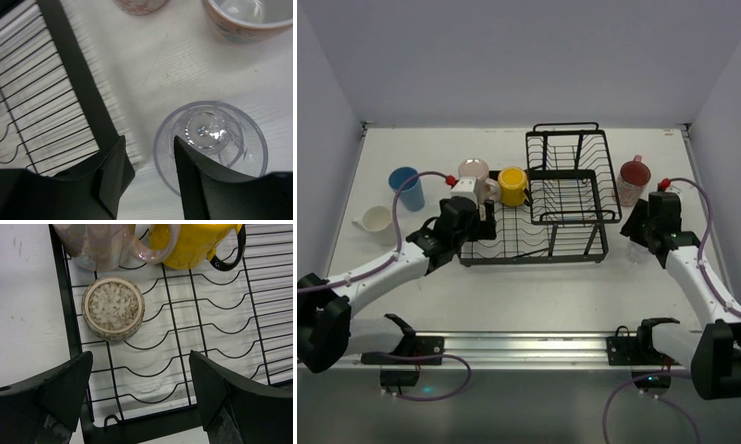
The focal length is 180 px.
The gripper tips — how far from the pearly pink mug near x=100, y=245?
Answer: 12.3 cm.
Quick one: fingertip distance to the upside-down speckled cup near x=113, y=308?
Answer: 7.0 cm.
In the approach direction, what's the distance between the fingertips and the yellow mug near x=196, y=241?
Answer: 11.0 cm.
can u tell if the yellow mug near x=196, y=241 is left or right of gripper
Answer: Right.
